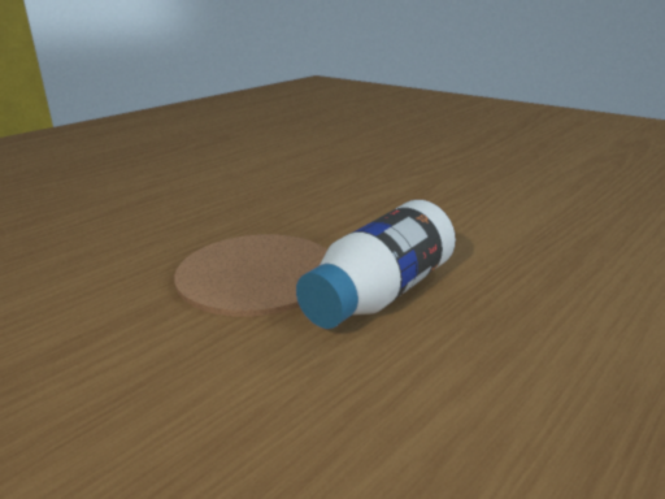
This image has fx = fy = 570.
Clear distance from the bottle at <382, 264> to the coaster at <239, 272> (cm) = 1.0
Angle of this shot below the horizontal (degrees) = 26
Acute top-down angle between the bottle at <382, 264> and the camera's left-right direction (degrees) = 51
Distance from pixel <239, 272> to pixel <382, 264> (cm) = 10.2
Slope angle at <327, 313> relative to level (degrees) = 90
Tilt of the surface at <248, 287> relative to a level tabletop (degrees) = 0
